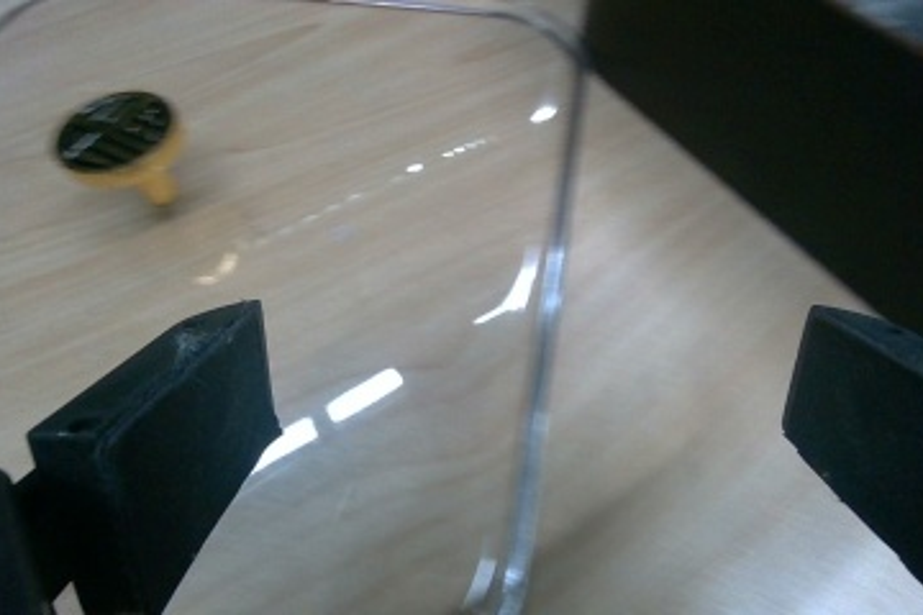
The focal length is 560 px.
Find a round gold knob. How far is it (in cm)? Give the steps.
Pixel: (119, 137)
Endpoints: (60, 135), (179, 152)
Size in the image = sqrt((179 - 60)**2 + (152 - 135)**2) = 120 px
Physical size ~ 3.1 cm
Distance from the camera = focal length * physical size / size in the image = 560 * 3.1 / 120 = 14.5 cm
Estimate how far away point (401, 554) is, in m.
0.125
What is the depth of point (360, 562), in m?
0.125
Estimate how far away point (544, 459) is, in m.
0.136
